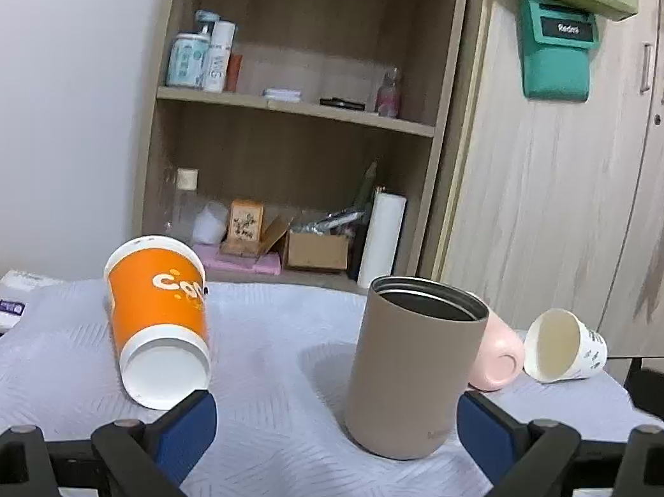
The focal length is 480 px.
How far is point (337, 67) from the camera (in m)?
0.958
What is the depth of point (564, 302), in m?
0.832
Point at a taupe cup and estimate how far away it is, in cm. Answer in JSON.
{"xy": [423, 329], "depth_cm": 26.2}
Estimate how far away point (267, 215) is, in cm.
103.5
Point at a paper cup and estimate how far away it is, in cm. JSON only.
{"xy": [561, 349], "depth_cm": 42.9}
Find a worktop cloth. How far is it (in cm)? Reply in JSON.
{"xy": [281, 461], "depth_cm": 27.4}
